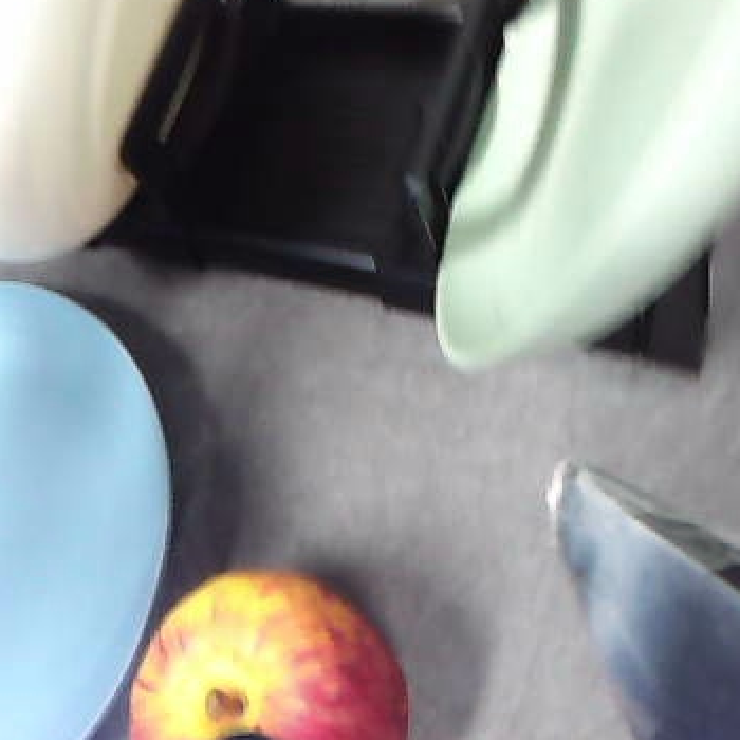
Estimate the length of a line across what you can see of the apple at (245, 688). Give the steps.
Real size ≈ 7.4 cm
Edges: (132, 683), (409, 696)
Size in the image = √((409 - 132)² + (696 - 683)²) = 277 px
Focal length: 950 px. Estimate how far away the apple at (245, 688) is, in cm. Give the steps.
Distance = focal length × real size / size in the image = 950 × 7.4 / 277 = 25.4 cm
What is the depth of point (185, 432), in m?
0.348
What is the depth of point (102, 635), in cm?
32.6
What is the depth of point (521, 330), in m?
0.198
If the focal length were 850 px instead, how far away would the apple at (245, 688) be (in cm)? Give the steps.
Distance = focal length × real size / size in the image = 850 × 7.4 / 277 = 22.7 cm
